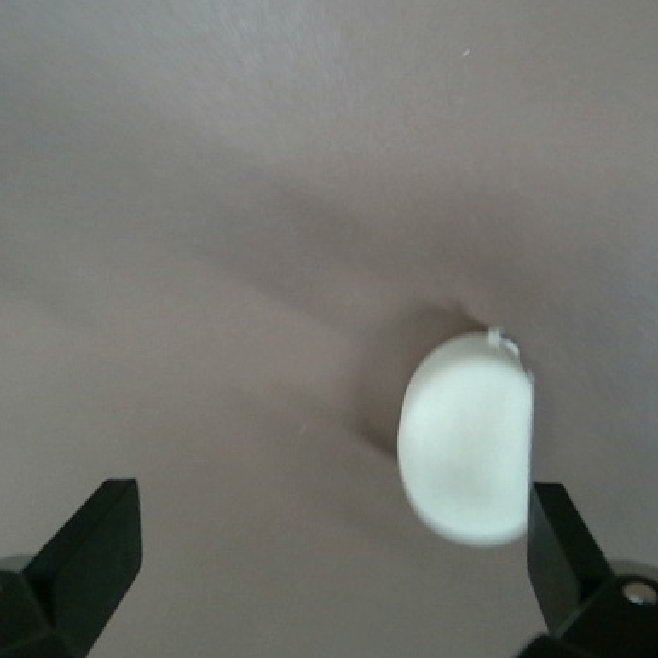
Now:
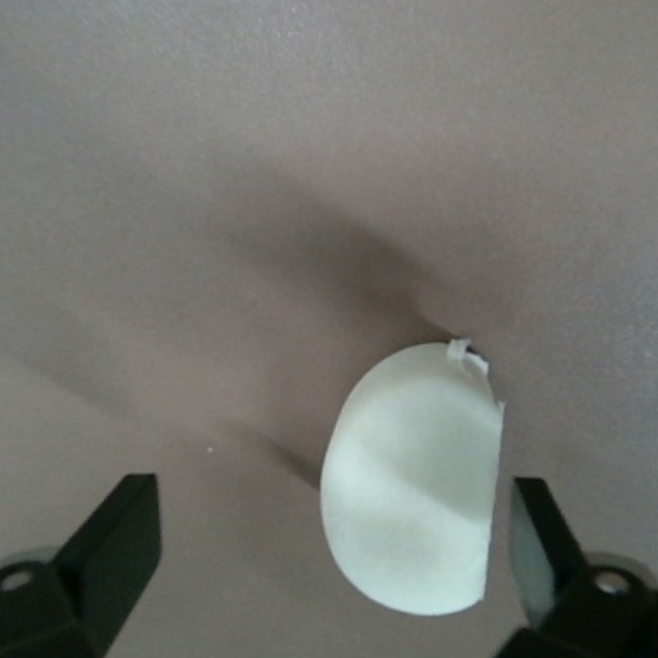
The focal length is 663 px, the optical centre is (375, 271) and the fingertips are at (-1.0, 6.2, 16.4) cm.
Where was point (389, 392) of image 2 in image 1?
[440, 369]
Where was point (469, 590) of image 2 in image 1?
[517, 522]
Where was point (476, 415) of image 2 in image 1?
[512, 388]
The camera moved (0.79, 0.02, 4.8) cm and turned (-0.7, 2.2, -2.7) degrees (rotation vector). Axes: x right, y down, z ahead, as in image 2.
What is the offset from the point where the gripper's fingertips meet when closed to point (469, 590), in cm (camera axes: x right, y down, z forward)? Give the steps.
Same point in image 1: (517, 522)
Lens distortion: small
Without the rotation = (517, 522) rotated by (0.7, -2.2, 2.7) degrees = (478, 517)
Shift in y = 517 − 590 = -73 px
Pixels from centre = 517 − 271 = 246 px
Depth = (focal length × move down − pixels from centre × move ahead) ÷ shift = (663 × 0.02 − 246 × 4.8) ÷ (-73) = (13.26 − 1180.8) ÷ (-73) = -1167.54 ÷ (-73) = 16.0 cm
Right of the camera = (x − centre x) × depth ÷ focal length = (469 − 375) × 16.0 ÷ 663 = 2.3 cm
Down from the camera = (y − centre y) × depth ÷ focal length = (590 − 271) × 16.0 ÷ 663 = 7.7 cm
From the fingertips = (right, down, depth) − fingertips = (2.3, 7.7, 16.0) − (-1.0, 6.2, 16.4) = (3.3, 1.5, -0.4) cm
Is that point where the fingertips would close? maybe
